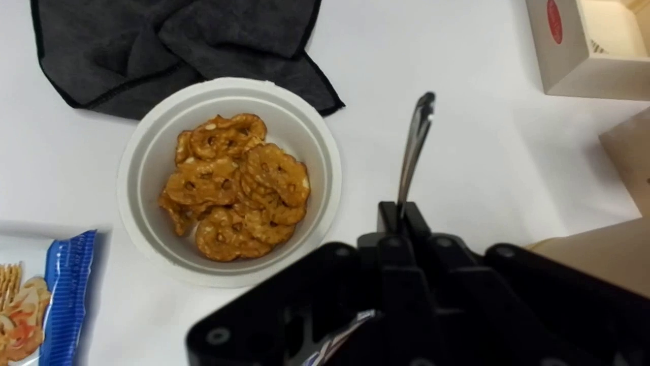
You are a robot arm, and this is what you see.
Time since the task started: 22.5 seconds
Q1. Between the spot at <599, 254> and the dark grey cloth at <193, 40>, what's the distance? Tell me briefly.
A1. Close to 33.9 centimetres.

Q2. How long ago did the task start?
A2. The task started 22.5 seconds ago.

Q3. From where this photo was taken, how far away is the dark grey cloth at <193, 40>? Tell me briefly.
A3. About 32.9 centimetres from the camera.

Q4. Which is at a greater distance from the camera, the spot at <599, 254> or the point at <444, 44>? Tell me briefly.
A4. the point at <444, 44>

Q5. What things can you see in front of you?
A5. I can see a bowl of pretzel-like snacks, a dark cloth, a blue-edged snack packet, a pale box, some tan objects at the right and a metal utensil held in my gripper.

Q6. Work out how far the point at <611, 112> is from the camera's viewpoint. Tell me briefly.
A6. 37.9 centimetres or so.

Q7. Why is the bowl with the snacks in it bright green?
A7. The bowl isn't green; it's white or very light grey.

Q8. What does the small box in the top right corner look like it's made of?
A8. Light wood

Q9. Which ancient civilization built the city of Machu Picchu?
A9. Machu Picchu was built by the Inca civilization.

